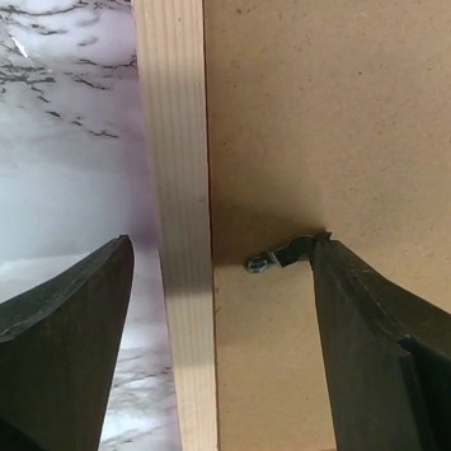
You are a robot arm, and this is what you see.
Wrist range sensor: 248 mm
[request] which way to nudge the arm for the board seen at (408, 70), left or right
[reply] Right
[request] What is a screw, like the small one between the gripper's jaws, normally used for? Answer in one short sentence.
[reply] A screw is used to fasten things together.
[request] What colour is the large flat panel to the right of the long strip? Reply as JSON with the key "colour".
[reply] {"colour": "brown"}
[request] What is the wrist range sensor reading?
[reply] 248 mm
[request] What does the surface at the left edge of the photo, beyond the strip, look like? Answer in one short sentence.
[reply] It is a pale surface with dark, marble-like veins.
